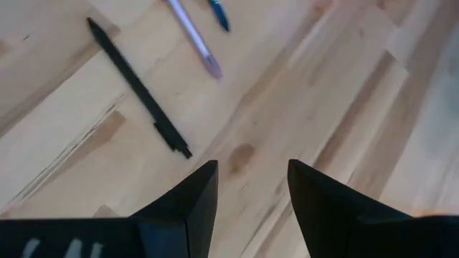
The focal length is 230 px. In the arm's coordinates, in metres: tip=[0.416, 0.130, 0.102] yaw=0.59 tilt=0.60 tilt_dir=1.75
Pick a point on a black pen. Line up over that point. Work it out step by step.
Black pen: at (137, 86)
Going straight down, the gripper lands at: (215, 170)
Offset right in the picture ≈ -0.070 m
Offset up in the picture ≈ 0.071 m
Picture right, in the arm's axes = (cos(yaw), sin(yaw)) = (cos(0.59), sin(0.59)) = (0.831, 0.556)
Picture up, in the arm's axes = (-sin(yaw), cos(yaw)) = (-0.556, 0.831)
Move = offset right × picture right + offset up × picture up = -0.070 × (0.831, 0.556) + 0.071 × (-0.556, 0.831) = (-0.098, 0.020) m
Target = tip + move = (0.416, 0.130) + (-0.098, 0.020) = (0.318, 0.150) m
Distance to move = √((-0.098)² + 0.020²) = 0.100 m
Lined up before the move (within 0.02 m)? 0.100 ≥ 0.02, so no
